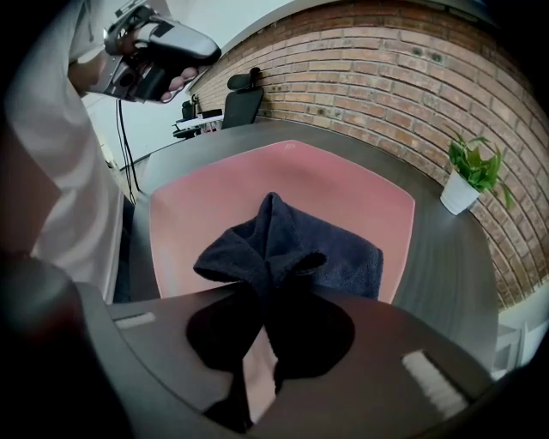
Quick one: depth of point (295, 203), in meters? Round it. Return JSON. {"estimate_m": 0.19}
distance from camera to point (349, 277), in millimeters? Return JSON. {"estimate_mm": 115}
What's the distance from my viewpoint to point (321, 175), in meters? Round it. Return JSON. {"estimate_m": 0.25}
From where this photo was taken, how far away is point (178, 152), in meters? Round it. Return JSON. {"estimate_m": 0.40}
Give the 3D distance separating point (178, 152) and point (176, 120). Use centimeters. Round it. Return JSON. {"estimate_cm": 394}
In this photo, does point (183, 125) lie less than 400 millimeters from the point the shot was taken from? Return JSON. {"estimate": false}
